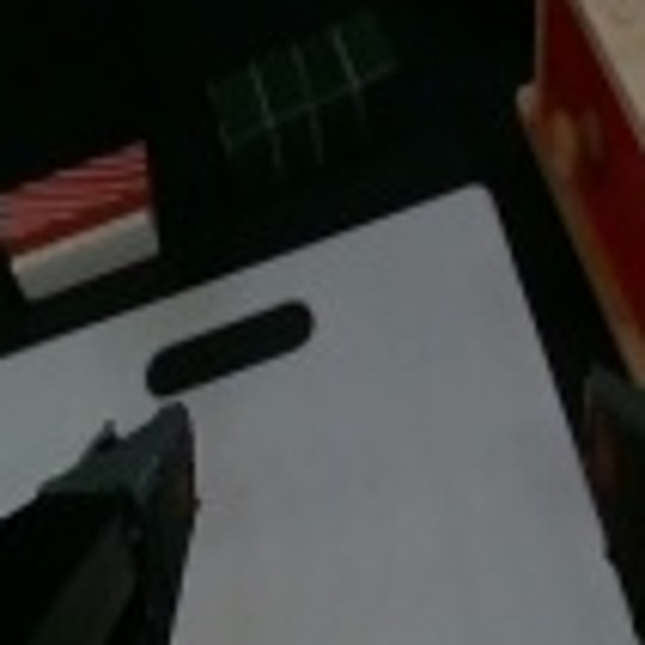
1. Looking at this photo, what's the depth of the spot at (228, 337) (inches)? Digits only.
18.3
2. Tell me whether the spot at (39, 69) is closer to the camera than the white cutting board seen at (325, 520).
no
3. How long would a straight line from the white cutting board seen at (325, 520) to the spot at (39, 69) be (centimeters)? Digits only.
29.8
